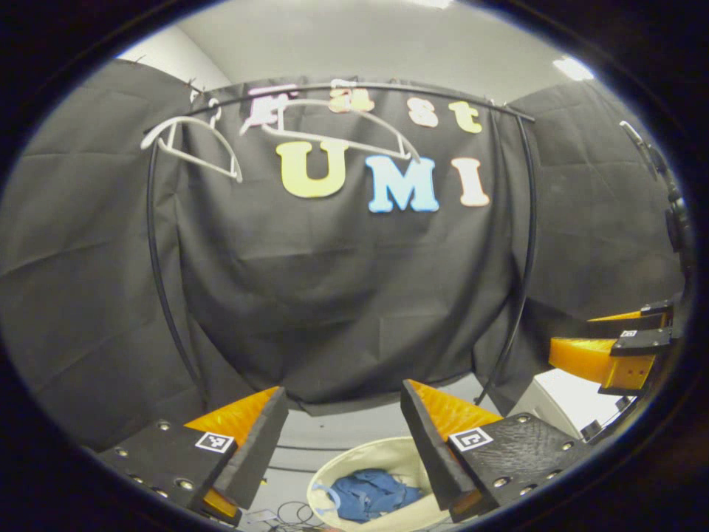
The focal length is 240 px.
Need to know if the spot at [497, 338] is further from the camera than the spot at [235, 304]. Format: JSON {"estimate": true}
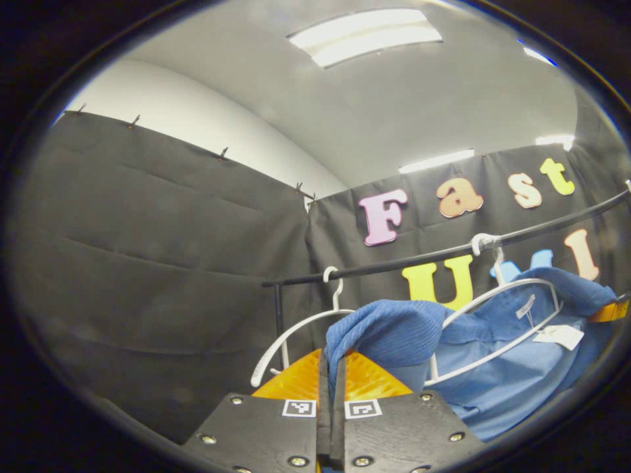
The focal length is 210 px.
Need to know if the spot at [209, 200] is further from the camera than the spot at [416, 102]. Format: JSON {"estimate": false}
